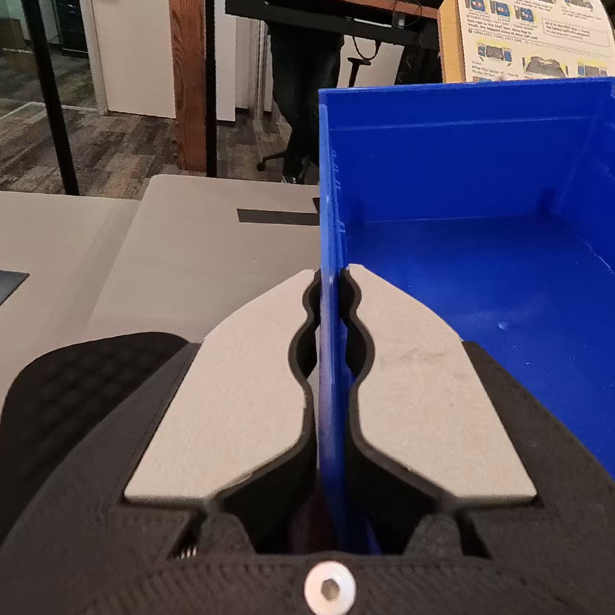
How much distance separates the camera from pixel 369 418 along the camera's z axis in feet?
0.246

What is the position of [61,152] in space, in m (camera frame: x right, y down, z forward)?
(-0.940, -0.596, 1.644)

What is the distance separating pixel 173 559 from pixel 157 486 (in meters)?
0.012

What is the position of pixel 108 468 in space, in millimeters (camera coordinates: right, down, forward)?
(-32, 26, 69)

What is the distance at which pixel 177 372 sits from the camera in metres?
0.087

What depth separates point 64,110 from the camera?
3663 millimetres

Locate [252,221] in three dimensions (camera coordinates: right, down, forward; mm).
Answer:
(-79, -128, 616)

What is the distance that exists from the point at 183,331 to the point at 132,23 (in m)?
4.089

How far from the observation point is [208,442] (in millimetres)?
72

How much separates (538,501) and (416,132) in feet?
0.942

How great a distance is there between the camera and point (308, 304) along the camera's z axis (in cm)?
10.8

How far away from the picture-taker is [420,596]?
0.157 ft

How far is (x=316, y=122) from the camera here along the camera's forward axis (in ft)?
7.962

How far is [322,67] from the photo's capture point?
228.2cm

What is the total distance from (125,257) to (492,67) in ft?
1.839

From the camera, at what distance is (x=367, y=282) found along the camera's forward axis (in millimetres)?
114
